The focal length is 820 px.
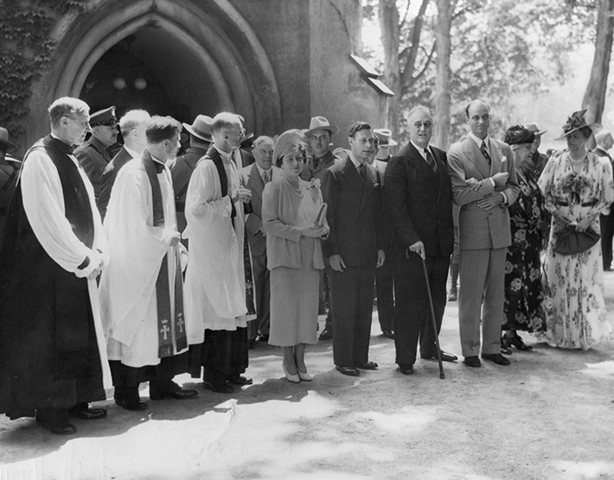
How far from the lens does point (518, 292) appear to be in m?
7.69

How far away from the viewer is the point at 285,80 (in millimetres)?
11031

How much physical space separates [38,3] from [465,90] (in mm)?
18692

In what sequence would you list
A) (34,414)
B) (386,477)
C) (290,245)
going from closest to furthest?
(386,477), (34,414), (290,245)

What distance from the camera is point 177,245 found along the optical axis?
6.00 m

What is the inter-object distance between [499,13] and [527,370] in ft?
63.7

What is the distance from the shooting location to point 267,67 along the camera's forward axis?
427 inches

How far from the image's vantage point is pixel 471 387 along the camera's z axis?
6.38 metres

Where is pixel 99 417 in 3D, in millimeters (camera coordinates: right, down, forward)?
(-1398, 1193, 5543)

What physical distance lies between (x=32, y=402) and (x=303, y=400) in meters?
1.91

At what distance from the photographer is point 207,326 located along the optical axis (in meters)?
6.32

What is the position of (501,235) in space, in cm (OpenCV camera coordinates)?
(166, -3, 703)

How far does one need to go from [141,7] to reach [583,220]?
223 inches

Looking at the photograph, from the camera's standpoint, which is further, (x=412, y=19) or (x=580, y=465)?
(x=412, y=19)

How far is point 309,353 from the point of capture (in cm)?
768

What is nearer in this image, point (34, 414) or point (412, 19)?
point (34, 414)

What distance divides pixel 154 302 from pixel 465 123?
22.8 m

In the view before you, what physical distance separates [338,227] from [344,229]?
0.06m

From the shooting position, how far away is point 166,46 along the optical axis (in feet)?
37.1

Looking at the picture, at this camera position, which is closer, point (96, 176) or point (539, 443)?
point (539, 443)

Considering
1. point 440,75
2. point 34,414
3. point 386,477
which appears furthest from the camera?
point 440,75

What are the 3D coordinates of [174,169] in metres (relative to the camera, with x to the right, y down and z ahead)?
(-1.23, -0.65, 7.64)

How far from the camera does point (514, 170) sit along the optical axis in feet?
23.7
